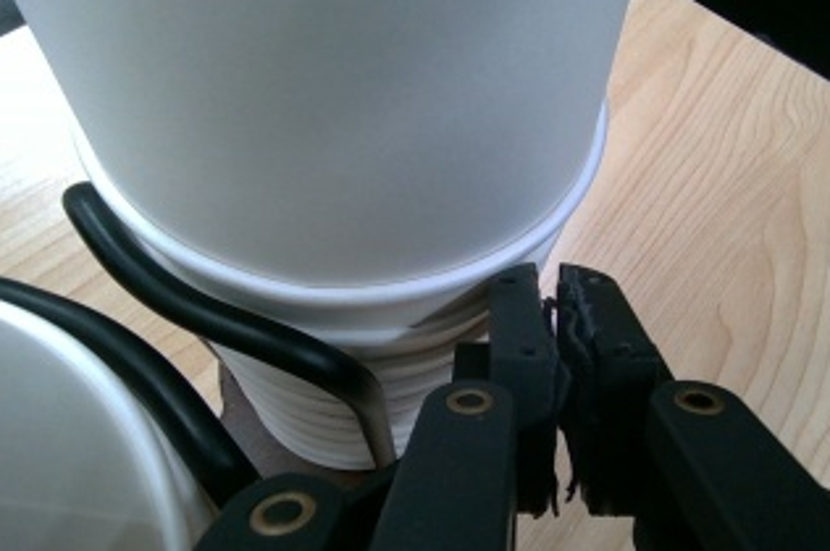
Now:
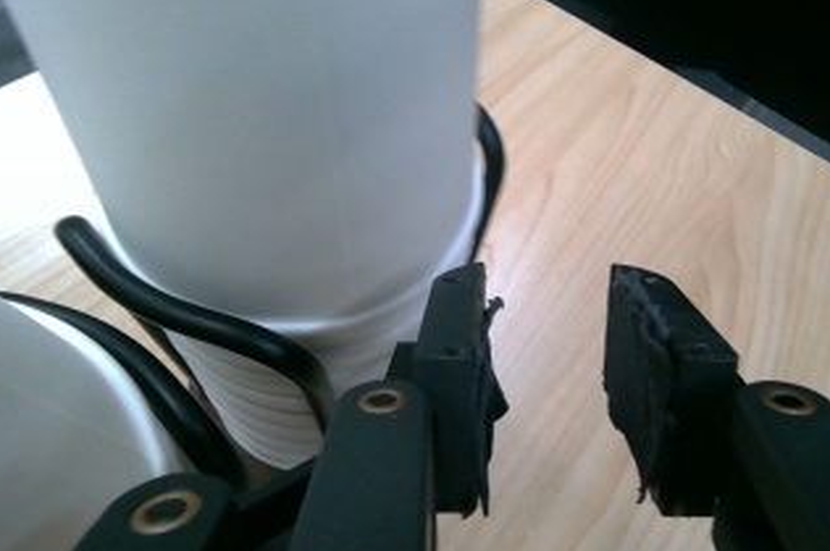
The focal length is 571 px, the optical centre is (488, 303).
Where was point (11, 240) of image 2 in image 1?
[23, 194]
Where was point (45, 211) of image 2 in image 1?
[59, 163]
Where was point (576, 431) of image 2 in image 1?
hidden
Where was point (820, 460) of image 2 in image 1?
on the gripper
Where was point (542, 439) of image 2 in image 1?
hidden
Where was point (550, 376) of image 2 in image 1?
hidden
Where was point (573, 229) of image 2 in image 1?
[624, 197]
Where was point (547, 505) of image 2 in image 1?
hidden
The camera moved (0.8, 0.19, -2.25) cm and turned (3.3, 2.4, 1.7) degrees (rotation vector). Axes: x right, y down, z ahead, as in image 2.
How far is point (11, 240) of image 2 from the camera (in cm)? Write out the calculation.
In image 1: (23, 194)
Lens distortion: small
Without the rotation = (23, 194) rotated by (-3.3, -2.4, -1.7) degrees = (-16, 239)
Parallax in x = -16 - 11 = -27 px
Pixels from centre = -16 - 488 = -504 px
Depth = (focal length * move right - pixels from centre * move ahead) / parallax = (571 * 0.8 - (-504) * (-2.25)) / (-27) = (456.8 - 1134) / (-27) = -677.2 / (-27) = 25.1 cm
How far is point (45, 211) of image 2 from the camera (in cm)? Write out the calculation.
In image 1: (59, 163)
Lens distortion: small
Without the rotation = (59, 163) rotated by (-3.3, -2.4, -1.7) degrees = (22, 207)
Parallax in x = 22 - 45 = -23 px
Pixels from centre = 22 - 488 = -466 px
Depth = (focal length * move right - pixels from centre * move ahead) / parallax = (571 * 0.8 - (-466) * (-2.25)) / (-23) = (456.8 - 1048.5) / (-23) = -591.7 / (-23) = 25.7 cm
